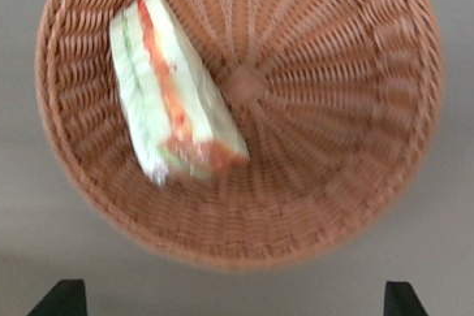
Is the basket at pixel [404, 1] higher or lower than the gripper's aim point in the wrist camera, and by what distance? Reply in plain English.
Roughly 10.6 centimetres up.
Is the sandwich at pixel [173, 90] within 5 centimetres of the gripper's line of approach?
no
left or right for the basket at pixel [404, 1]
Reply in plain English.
For the basket at pixel [404, 1], it's right.
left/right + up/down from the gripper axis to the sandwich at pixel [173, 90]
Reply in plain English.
It's 5.1 centimetres left and 4.9 centimetres up.
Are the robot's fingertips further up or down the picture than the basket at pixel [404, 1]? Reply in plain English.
In the picture, the robot's fingertips appear further down.
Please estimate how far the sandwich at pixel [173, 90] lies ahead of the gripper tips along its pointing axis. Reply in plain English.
About 16.2 centimetres along the axis.
